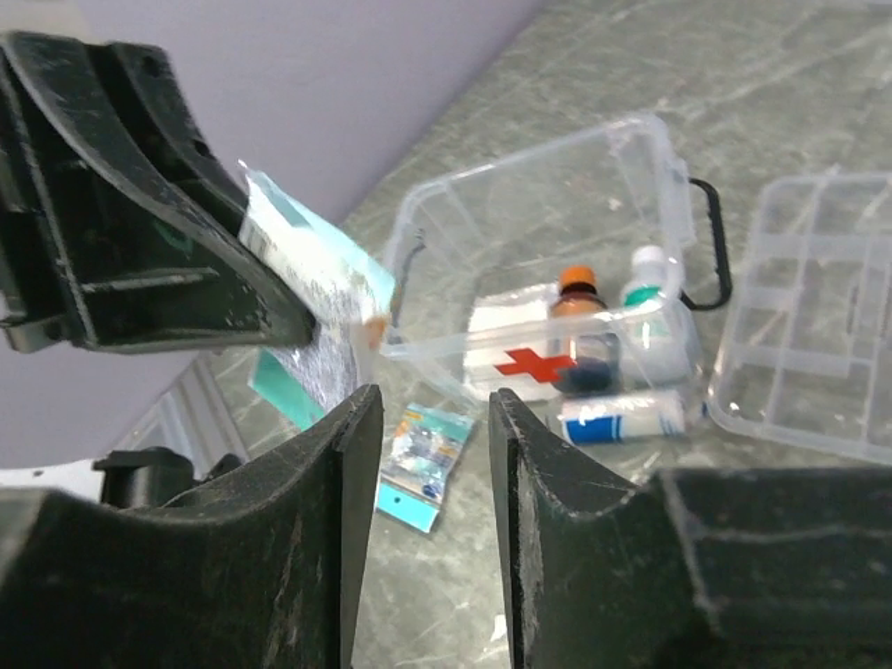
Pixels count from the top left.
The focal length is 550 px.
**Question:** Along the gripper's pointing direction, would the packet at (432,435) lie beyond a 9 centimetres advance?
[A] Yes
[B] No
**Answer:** A

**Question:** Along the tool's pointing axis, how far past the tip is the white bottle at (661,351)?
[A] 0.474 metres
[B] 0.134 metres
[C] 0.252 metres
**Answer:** B

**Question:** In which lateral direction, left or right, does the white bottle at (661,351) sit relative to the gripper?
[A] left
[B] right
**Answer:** B

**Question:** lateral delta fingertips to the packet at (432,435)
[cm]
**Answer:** left: 1.8 centimetres

